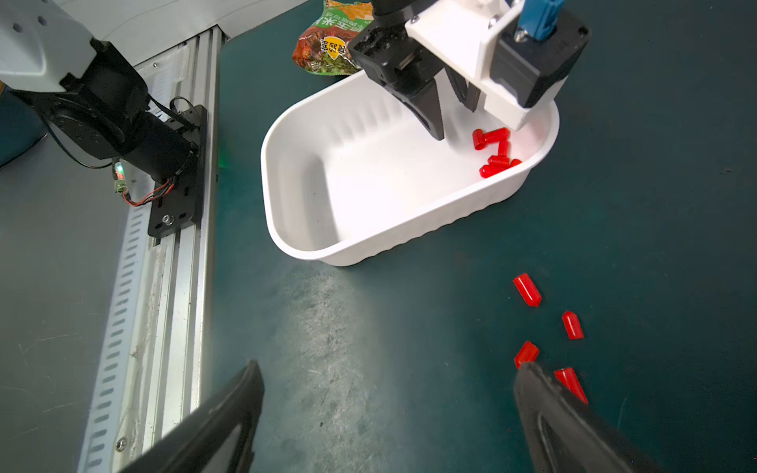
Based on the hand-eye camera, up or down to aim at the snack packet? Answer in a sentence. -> Going by the hand-eye camera, the hand must shift toward the snack packet up.
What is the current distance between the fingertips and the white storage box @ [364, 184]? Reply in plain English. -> Straight-line range from the fingertips to the white storage box: 23.3 cm.
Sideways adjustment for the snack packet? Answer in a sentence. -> The left/right displacement of the snack packet relative to the tool tip is 8.4 cm left.
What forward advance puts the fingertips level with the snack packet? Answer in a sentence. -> Looking down the gripper's axis, the fingertips are behind the snack packet by 34.1 cm.
